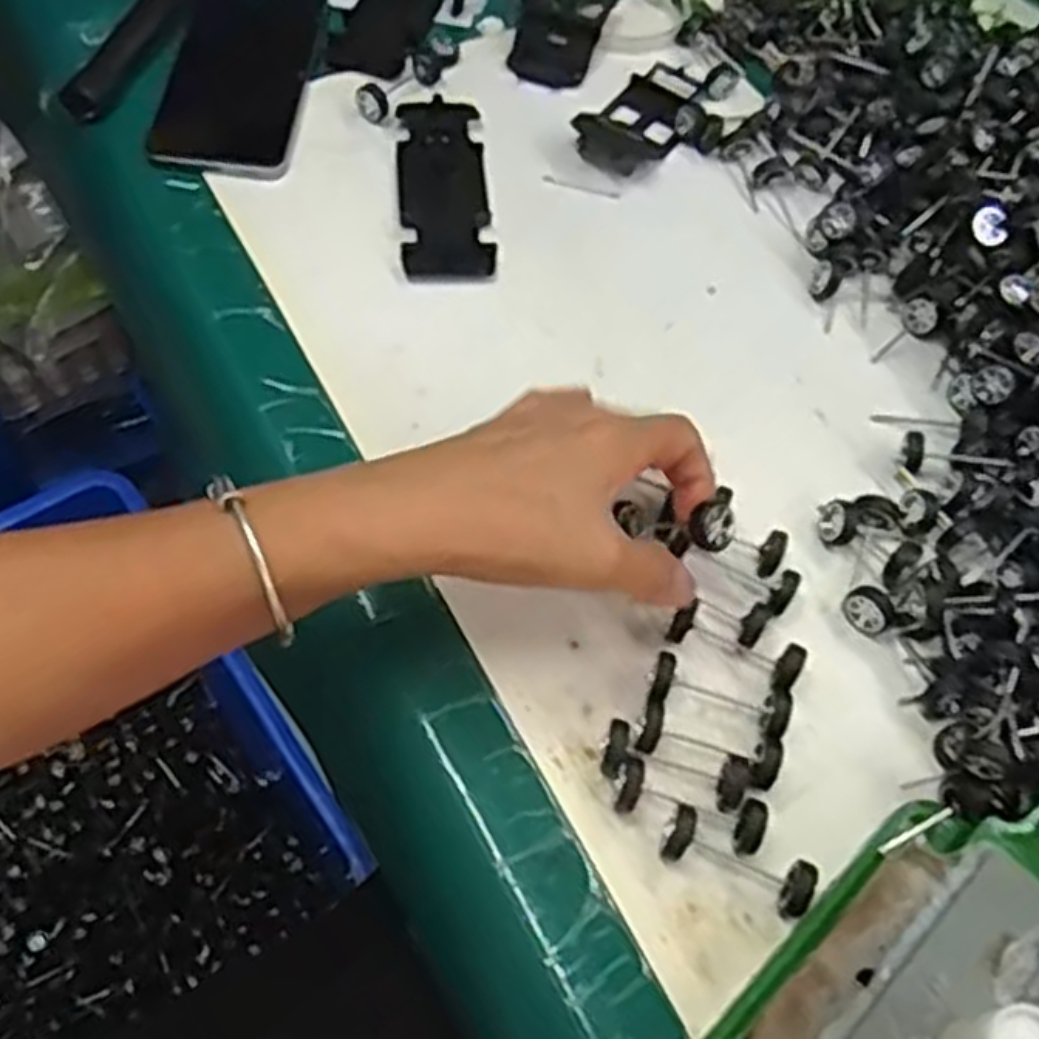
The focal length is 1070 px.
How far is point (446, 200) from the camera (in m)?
0.56
